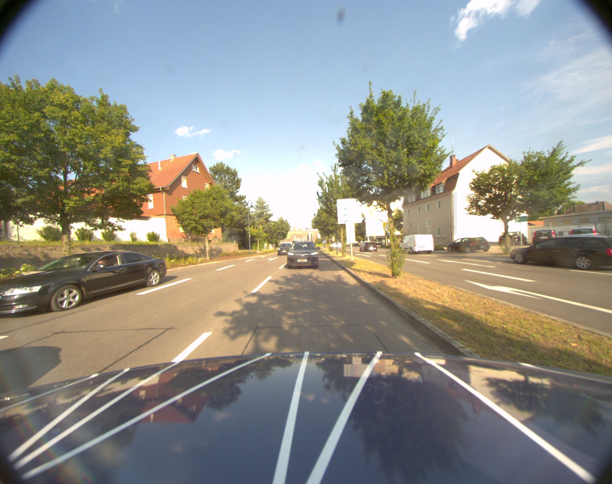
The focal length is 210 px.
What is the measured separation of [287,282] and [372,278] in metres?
3.47

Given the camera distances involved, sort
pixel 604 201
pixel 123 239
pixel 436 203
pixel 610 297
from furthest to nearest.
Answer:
pixel 604 201, pixel 436 203, pixel 123 239, pixel 610 297

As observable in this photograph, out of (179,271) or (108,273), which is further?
(179,271)

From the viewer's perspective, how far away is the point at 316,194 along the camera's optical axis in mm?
18545

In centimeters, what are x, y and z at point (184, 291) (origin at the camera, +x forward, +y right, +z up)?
(797, -457, -173)

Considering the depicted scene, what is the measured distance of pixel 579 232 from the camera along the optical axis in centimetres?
1825

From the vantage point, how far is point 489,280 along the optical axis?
25.8 ft

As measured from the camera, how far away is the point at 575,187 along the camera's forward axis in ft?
46.9

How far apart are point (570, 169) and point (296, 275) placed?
730 inches

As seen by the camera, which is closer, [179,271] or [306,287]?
[306,287]

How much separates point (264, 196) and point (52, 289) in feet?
143

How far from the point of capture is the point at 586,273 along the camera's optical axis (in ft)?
28.8

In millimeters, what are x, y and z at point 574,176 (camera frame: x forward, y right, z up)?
(12925, 16094, 4097)

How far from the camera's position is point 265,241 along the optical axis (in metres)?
45.0

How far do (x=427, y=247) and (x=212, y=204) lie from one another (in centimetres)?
1982

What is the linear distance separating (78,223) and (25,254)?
7.44m

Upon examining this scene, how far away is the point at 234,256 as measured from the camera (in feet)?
79.4

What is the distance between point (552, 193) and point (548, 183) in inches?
48.4

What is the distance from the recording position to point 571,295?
5847 millimetres

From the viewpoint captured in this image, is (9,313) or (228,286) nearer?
(9,313)

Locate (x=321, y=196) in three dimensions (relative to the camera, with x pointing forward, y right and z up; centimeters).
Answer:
(2014, 137, 451)

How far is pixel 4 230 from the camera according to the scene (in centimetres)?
1477

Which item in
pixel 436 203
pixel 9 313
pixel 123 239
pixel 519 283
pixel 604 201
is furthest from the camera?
pixel 604 201
